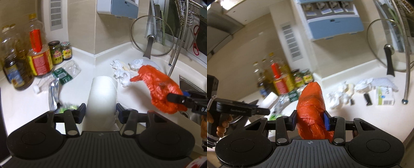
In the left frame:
The depth of the counter @ (32, 105) is 10.8in.
Of the two, the paper cup @ (102, 95) and the point at (21, 65), the farther is the point at (21, 65).
The camera sees the point at (63, 159) at a depth of 1.4in.
Ranking the point at (89, 106) and the point at (177, 123) by depth, the farther comes out as the point at (177, 123).
